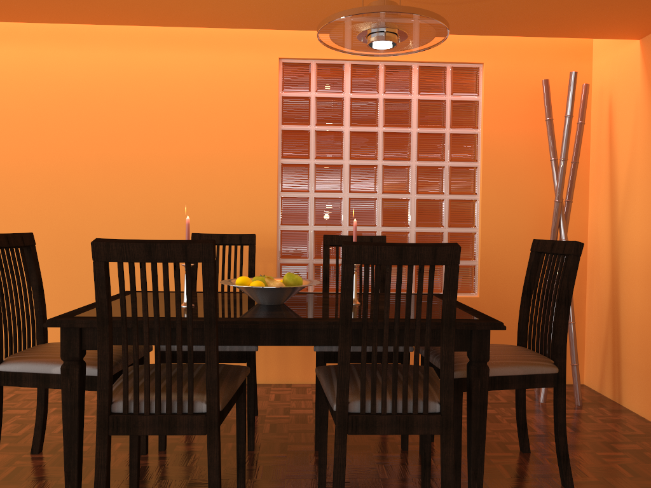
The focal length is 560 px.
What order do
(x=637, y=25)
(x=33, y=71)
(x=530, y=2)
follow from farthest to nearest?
(x=33, y=71)
(x=637, y=25)
(x=530, y=2)

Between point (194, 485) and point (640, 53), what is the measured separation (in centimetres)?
261

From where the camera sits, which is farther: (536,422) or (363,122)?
(363,122)

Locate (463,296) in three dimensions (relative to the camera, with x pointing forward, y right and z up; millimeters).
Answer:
(3034, 744, -282)

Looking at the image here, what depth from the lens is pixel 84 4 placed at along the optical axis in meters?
2.26

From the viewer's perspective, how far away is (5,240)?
6.12ft

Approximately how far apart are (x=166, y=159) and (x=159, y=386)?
181 centimetres

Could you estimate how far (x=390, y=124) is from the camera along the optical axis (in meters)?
2.99

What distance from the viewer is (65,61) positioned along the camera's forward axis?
2.90 m

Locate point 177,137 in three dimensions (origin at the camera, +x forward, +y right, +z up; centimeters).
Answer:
(293, -77, 55)

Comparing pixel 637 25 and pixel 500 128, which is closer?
pixel 637 25

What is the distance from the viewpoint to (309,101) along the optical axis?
2.97m

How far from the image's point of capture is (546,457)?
2070 millimetres

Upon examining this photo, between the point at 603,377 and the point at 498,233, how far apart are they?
90 centimetres

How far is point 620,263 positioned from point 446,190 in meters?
0.92

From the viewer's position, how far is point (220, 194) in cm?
295

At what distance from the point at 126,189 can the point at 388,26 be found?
173 centimetres

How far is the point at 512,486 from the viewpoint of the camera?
183 cm

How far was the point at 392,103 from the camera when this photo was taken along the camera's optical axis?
299 cm

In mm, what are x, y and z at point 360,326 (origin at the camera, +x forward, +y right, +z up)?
(1545, 97, -227)

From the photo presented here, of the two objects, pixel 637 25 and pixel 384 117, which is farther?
pixel 384 117

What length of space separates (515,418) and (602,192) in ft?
4.12

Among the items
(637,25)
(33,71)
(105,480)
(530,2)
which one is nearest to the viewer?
(105,480)
